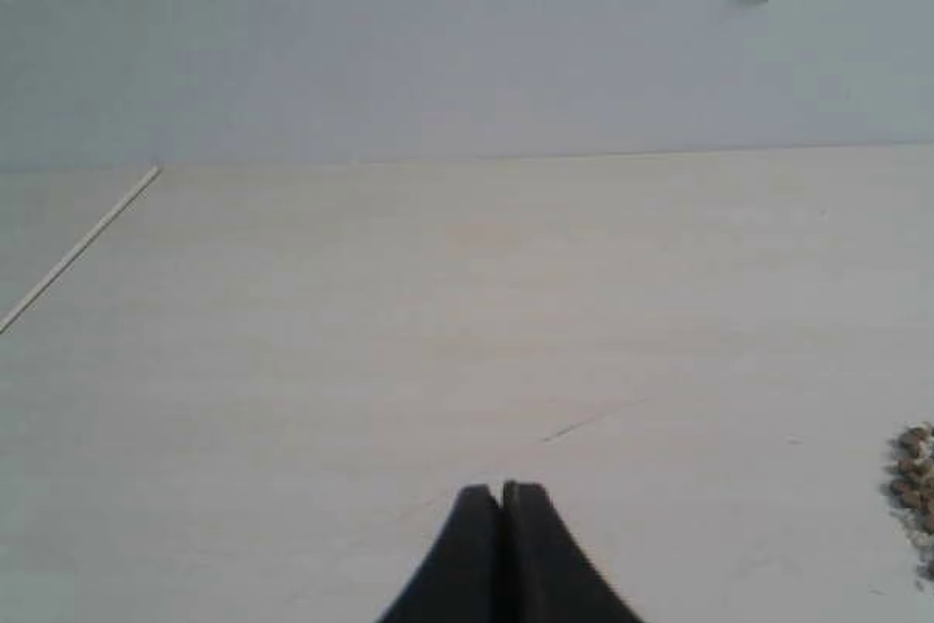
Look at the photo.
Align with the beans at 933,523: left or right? Right.
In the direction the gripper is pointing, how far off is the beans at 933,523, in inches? Roughly 6.9 inches.
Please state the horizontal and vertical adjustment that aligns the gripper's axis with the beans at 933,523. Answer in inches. Right: 7.2 inches, down: 4.5 inches.
